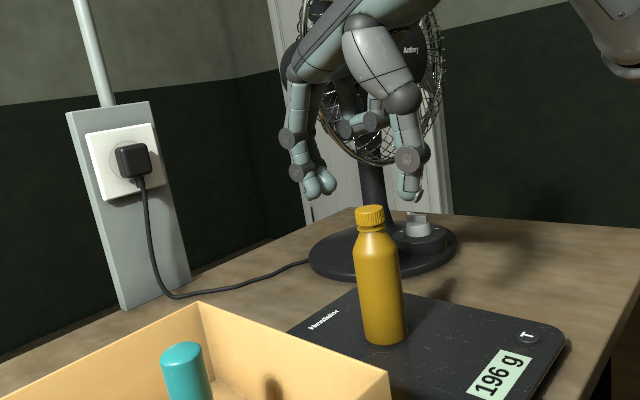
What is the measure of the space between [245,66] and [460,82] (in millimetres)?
1455

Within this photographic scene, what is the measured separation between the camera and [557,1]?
5.333ft

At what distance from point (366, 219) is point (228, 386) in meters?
0.189

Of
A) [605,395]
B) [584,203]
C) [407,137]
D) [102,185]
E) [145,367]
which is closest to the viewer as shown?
[407,137]

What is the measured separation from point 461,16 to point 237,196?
175.9 centimetres

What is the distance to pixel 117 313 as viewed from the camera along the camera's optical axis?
0.596m

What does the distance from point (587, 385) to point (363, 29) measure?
0.305 m

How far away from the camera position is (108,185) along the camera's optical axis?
56.2 centimetres

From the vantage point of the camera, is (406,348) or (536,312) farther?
(536,312)

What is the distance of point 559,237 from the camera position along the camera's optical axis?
0.605 meters

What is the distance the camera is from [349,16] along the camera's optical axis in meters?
0.310

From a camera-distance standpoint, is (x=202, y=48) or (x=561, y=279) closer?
(x=561, y=279)

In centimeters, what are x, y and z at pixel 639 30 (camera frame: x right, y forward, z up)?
(23.0, 32.9, 12.2)

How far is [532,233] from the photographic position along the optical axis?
0.634 m

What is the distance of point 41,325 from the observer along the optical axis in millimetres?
2219

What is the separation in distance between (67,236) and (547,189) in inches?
87.75

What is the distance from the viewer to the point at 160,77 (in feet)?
8.519

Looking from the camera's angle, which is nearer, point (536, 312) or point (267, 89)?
point (536, 312)

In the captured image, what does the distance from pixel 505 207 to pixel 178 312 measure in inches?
72.09

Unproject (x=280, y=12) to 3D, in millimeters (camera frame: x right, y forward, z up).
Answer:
(-208, 2405, 986)

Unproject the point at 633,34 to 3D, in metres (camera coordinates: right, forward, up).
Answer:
(0.228, 0.332, 0.120)

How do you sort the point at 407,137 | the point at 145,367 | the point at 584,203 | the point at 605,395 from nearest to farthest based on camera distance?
the point at 407,137
the point at 145,367
the point at 605,395
the point at 584,203

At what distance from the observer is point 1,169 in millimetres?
2072
